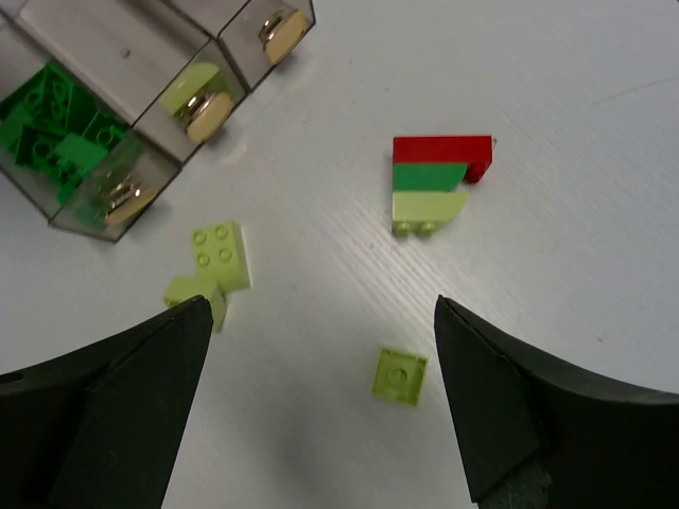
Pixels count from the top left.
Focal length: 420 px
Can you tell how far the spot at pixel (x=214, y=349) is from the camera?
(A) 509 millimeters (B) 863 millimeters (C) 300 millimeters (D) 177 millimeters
C
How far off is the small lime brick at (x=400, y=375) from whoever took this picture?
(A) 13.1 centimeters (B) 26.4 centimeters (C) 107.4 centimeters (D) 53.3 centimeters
B
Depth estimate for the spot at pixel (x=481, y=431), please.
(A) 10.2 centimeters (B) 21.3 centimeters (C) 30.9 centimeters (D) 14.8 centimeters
A
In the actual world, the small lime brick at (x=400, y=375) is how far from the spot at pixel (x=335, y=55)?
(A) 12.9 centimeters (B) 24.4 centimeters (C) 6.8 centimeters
B
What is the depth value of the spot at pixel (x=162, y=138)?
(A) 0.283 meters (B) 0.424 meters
A
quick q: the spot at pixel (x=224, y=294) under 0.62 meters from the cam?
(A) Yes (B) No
A
